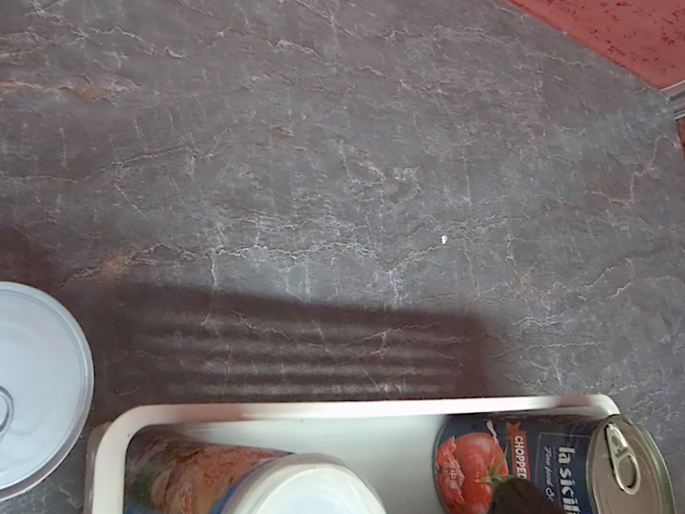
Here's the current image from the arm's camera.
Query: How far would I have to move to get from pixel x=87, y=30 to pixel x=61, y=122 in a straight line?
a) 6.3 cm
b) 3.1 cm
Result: a
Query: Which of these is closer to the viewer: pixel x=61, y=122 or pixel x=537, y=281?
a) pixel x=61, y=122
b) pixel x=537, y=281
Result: a
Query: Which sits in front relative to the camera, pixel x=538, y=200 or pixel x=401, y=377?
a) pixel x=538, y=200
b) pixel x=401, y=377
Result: b
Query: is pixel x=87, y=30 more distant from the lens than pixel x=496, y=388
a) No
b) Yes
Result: a
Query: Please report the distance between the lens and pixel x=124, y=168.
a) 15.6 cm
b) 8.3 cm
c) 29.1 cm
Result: c
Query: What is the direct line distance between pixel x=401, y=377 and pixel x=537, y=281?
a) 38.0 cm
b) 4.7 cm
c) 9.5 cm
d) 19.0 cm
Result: d
